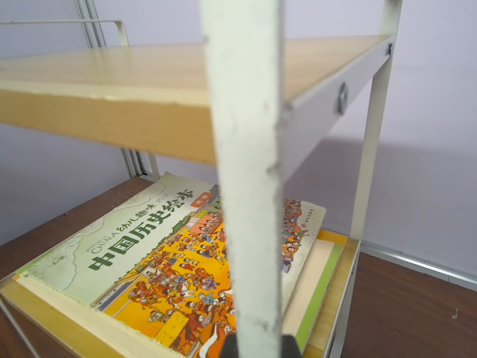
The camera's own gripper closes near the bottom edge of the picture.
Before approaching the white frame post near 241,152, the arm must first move 0.1cm to the left and 7.1cm up.
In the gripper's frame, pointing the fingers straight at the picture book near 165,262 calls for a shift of 7.4cm to the left and 8.8cm down.
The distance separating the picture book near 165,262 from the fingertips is 17.8cm.
